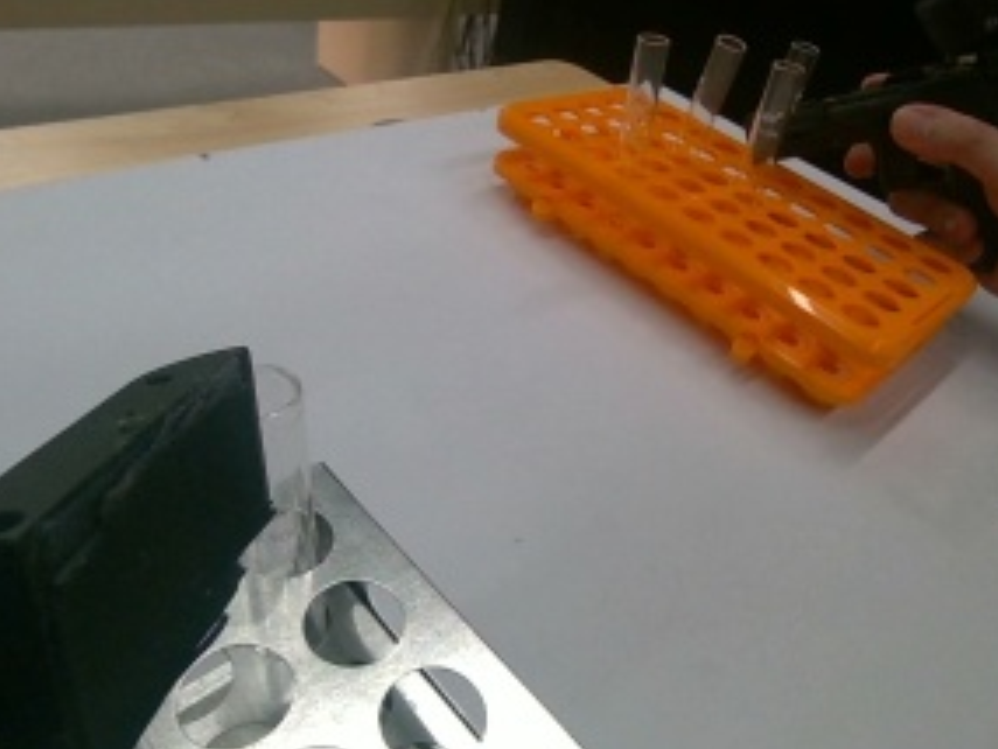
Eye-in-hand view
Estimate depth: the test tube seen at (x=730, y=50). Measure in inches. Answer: ~14.2 inches
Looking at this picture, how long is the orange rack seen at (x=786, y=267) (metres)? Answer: ~0.239 metres
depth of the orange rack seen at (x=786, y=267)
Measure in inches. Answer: ~13.8 inches
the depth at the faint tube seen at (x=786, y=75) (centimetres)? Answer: ~35.2 centimetres
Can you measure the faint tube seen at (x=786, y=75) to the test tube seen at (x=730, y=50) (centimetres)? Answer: ~3.0 centimetres
